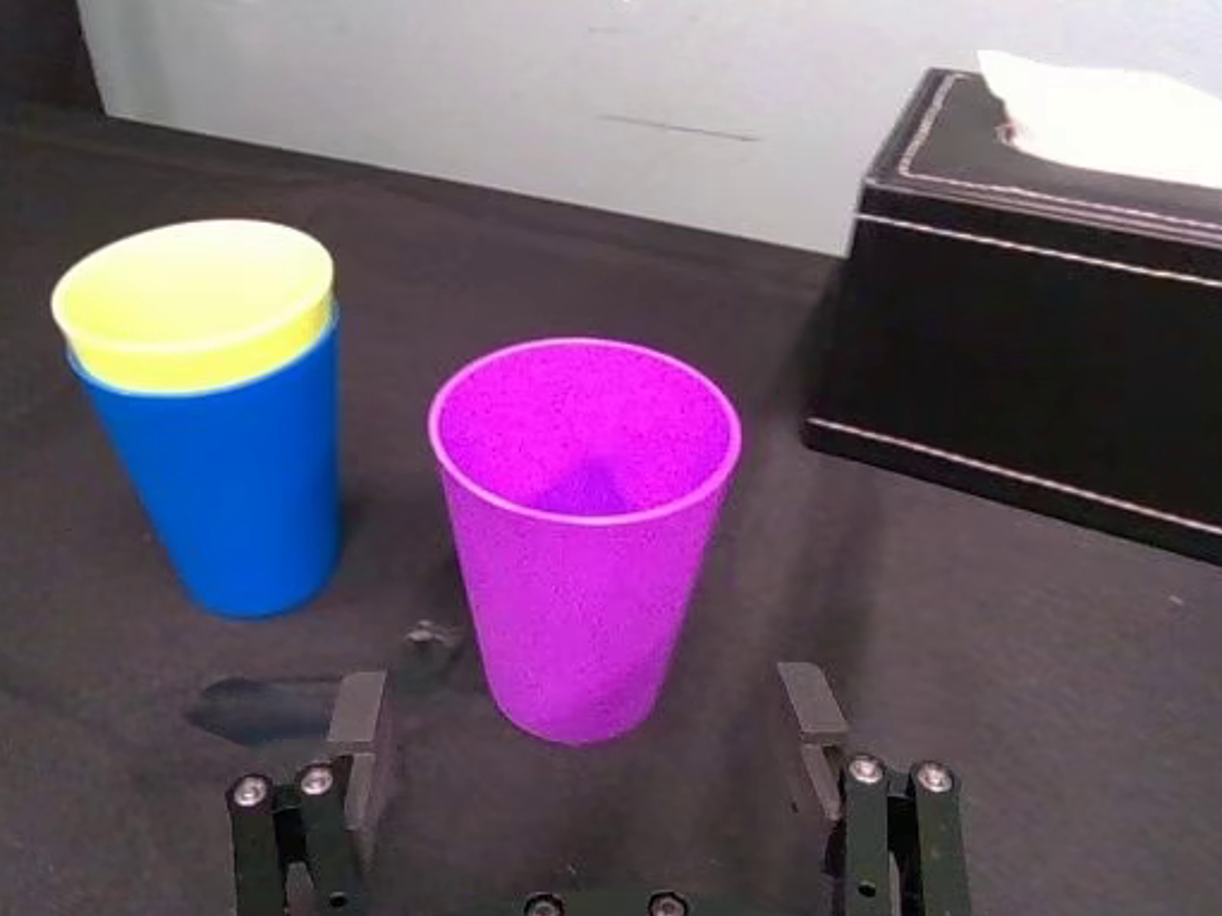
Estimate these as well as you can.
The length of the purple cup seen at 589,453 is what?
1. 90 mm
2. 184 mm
1
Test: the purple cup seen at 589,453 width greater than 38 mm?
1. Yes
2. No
1
